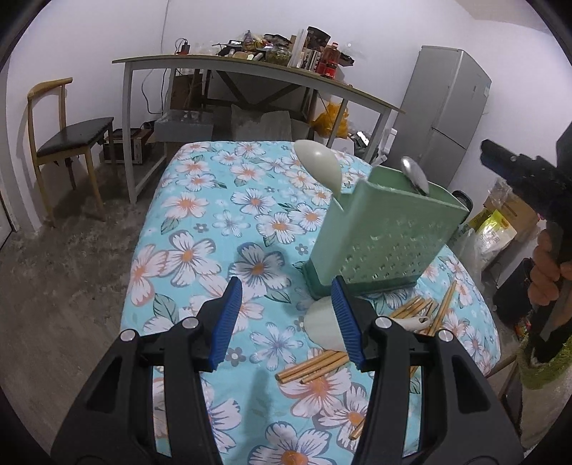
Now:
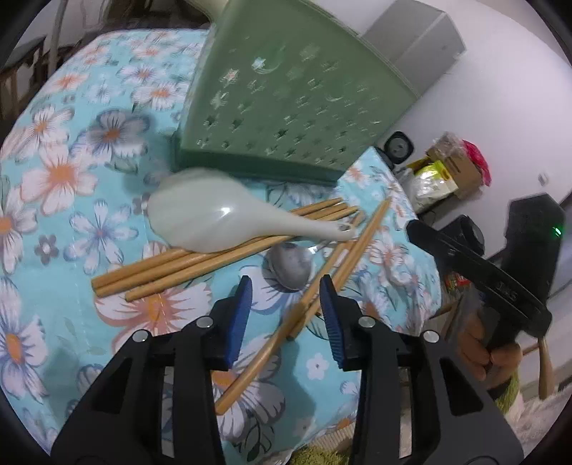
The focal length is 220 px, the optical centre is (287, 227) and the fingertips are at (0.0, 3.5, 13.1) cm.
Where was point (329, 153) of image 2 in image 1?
[411, 267]
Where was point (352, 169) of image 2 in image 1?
[426, 269]
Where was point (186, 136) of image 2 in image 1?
[325, 278]
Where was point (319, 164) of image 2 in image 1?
[404, 275]
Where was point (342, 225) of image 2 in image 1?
[421, 318]
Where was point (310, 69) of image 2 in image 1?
[401, 228]
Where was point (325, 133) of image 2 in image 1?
[409, 257]
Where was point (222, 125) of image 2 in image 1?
[349, 269]
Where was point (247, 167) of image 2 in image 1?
[360, 289]
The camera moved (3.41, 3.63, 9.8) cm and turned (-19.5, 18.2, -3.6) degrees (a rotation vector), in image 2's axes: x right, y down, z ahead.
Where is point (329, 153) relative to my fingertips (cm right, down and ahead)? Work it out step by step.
Same point in image 1: (411, 267)
Lens distortion: too large to triangulate
Depth by eye ~ 19.9 cm
Right of the camera ~ 4.0 cm
Down from the camera ~ -7.0 cm
From the fingertips = (right, down, depth) - fingertips = (4.0, -7.0, 19.9) - (0.0, 3.5, 13.1) = (4.0, -10.5, 6.8) cm
Is that point where the fingertips would close? no
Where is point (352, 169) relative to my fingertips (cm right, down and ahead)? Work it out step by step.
Same point in image 1: (426, 269)
Lens distortion: too large to triangulate
Depth by eye ~ 29.4 cm
Right of the camera ~ 9.2 cm
Down from the camera ~ -8.2 cm
From the fingertips = (right, down, depth) - fingertips = (9.2, -8.2, 29.4) - (0.0, 3.5, 13.1) = (9.2, -11.7, 16.3) cm
Is that point where the fingertips would close? no
